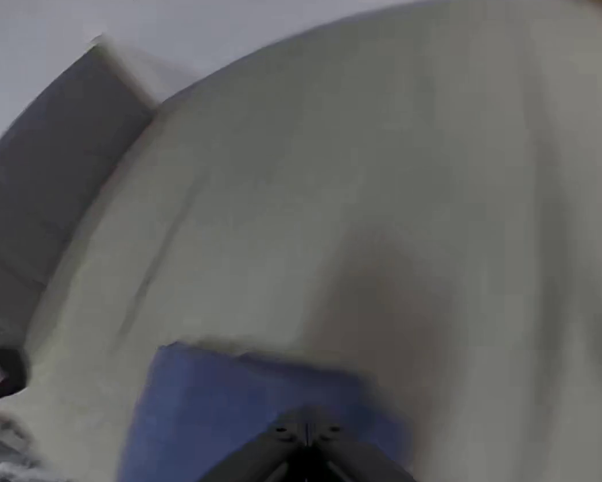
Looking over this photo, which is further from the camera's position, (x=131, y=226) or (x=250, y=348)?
(x=131, y=226)

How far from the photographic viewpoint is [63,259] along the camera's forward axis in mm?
719

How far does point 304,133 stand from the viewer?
1.547 feet

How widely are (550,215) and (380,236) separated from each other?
159 millimetres

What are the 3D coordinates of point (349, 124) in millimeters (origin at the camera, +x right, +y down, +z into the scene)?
(67, -163, 437)

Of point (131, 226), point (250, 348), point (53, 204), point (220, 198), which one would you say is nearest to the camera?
point (250, 348)

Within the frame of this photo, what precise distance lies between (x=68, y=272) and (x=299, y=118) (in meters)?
0.625

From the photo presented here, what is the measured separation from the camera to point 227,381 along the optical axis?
27.1 centimetres

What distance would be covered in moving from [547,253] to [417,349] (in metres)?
0.133

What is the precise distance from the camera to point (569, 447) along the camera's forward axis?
5.07 inches

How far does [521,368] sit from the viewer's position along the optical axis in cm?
17.6

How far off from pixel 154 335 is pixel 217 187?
9.45 inches

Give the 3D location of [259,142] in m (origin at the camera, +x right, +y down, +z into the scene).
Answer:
(-0.067, -0.163, 0.520)

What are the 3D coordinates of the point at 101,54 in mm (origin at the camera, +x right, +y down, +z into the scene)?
(-713, -696, 922)

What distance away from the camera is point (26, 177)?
684mm

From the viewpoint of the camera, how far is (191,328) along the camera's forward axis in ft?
1.109

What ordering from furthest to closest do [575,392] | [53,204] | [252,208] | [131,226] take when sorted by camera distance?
[53,204], [131,226], [252,208], [575,392]

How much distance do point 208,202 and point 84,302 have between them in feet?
1.031

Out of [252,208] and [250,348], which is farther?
[252,208]

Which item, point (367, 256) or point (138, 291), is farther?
point (138, 291)

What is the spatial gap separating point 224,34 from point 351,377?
107.5 cm

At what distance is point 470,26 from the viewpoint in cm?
51.2

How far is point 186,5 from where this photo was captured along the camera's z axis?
0.834 metres
